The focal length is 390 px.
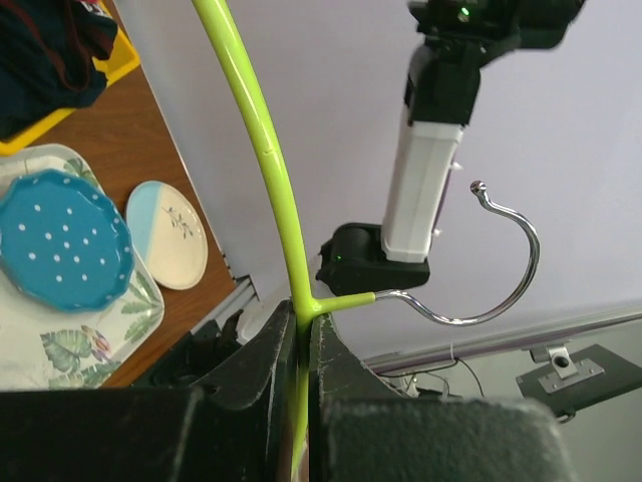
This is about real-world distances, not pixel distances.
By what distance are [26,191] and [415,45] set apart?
677mm

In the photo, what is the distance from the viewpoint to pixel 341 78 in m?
0.784

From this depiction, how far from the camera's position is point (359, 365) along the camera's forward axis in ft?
0.284

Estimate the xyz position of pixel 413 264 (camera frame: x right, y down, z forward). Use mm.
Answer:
(105, 25, 476)

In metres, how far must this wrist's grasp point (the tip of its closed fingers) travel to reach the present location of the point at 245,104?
0.076

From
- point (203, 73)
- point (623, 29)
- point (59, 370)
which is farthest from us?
point (203, 73)

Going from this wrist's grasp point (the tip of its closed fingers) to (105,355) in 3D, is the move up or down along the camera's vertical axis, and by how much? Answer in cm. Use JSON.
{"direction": "down", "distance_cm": 13.1}

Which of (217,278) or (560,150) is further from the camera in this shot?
(217,278)

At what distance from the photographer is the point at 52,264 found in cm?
48.9

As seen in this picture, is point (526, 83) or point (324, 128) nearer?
point (526, 83)

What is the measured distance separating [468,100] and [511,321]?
2.040 feet

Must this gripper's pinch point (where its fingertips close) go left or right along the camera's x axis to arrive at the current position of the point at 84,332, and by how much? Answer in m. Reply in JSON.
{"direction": "left", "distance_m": 0.316}

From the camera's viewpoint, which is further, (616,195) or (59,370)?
(616,195)

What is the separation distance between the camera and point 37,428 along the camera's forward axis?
0.103 feet

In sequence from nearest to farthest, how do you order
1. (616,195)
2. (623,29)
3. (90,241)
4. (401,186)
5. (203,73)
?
(401,186), (90,241), (623,29), (616,195), (203,73)

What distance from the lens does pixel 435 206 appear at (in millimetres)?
438

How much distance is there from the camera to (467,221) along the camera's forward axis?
792 millimetres

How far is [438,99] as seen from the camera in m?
0.357

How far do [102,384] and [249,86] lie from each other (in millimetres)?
559

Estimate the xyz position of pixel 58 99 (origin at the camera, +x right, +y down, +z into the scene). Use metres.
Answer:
(-0.346, -0.185, 0.497)

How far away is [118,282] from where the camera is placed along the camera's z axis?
0.573 meters

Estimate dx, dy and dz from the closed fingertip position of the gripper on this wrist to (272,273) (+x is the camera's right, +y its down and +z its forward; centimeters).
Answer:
(-12.5, 4.6, 79.6)

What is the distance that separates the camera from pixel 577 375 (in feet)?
2.633

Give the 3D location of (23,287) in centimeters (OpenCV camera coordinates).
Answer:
(-34.9, 5.0, 44.3)

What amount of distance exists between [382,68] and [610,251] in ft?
1.862

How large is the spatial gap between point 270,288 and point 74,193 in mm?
498

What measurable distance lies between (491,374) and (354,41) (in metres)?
0.799
